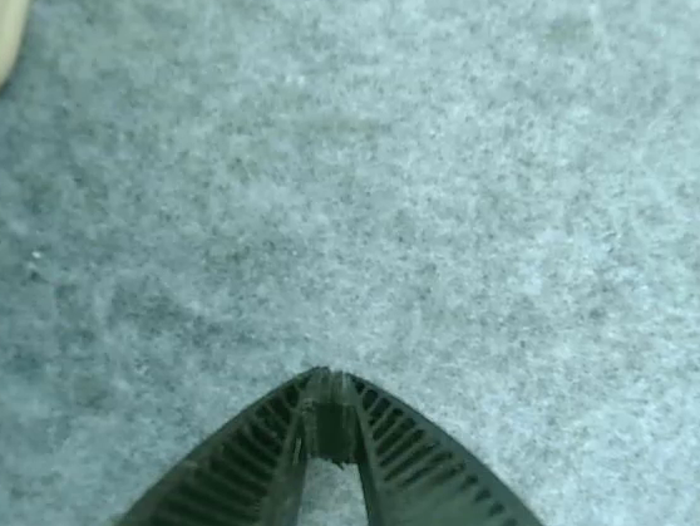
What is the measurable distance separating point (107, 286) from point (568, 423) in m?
0.11

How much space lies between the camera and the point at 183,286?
128mm

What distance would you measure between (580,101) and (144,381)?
0.12m

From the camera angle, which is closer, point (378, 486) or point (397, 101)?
point (378, 486)

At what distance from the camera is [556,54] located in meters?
0.14

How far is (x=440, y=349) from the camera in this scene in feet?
0.43

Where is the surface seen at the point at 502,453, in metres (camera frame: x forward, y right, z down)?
(0.131, 0.036, 0.045)

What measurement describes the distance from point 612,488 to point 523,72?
0.10m

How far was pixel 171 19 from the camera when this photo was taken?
13.3cm

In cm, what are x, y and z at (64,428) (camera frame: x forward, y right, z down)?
(12.3, -6.1, 3.5)

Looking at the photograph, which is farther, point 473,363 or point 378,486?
point 473,363

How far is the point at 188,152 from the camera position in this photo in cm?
13.1

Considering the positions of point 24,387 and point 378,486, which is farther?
point 24,387

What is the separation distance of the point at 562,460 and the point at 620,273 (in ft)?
0.16

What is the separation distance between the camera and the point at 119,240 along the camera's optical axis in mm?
128

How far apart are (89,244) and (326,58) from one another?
0.224ft

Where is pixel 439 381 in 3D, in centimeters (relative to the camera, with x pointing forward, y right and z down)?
(13.2, 2.1, 2.8)

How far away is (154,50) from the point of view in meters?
0.13

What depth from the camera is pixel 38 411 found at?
0.12 meters

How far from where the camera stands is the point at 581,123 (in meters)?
0.14
